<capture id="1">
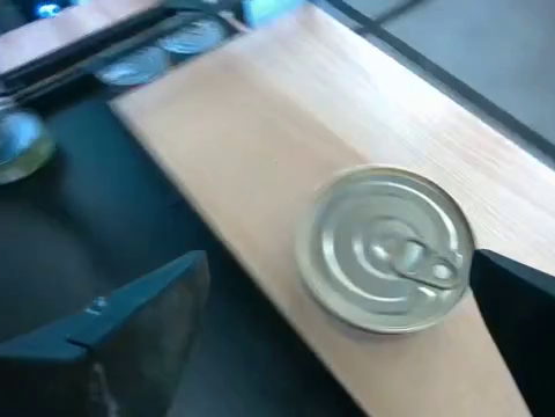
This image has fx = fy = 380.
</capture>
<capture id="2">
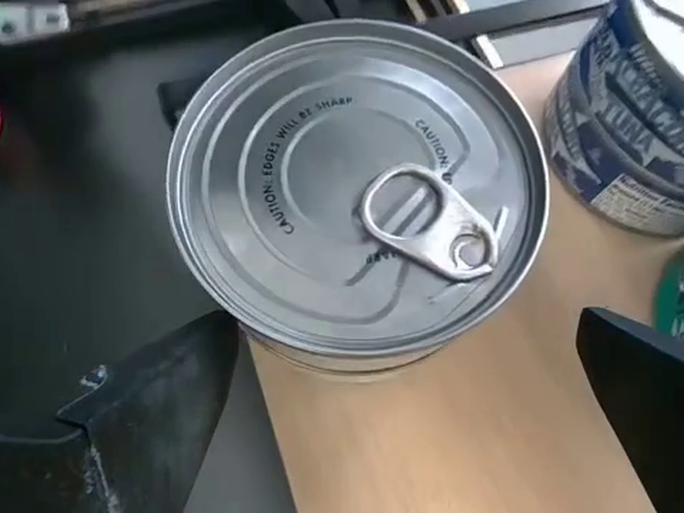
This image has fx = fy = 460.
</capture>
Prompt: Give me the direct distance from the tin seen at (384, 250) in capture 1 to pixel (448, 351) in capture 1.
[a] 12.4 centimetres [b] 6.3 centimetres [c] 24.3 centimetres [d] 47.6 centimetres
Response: b

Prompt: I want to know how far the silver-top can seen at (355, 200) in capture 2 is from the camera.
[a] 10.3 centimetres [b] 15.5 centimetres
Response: a

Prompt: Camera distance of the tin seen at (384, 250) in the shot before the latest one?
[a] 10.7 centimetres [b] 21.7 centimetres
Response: b

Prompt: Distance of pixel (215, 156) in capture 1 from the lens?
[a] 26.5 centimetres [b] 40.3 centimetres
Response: a

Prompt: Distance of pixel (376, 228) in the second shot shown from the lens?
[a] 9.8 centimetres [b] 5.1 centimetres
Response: a

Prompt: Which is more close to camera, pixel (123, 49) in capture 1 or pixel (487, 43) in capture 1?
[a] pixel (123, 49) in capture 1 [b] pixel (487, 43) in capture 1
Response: a

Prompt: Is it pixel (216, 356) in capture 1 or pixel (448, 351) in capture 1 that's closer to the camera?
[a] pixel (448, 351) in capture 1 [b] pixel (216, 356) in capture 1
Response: a

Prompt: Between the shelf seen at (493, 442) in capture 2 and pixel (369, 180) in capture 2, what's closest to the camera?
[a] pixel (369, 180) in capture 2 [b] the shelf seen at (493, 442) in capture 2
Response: a

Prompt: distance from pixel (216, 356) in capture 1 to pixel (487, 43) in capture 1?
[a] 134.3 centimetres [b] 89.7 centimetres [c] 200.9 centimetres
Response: c

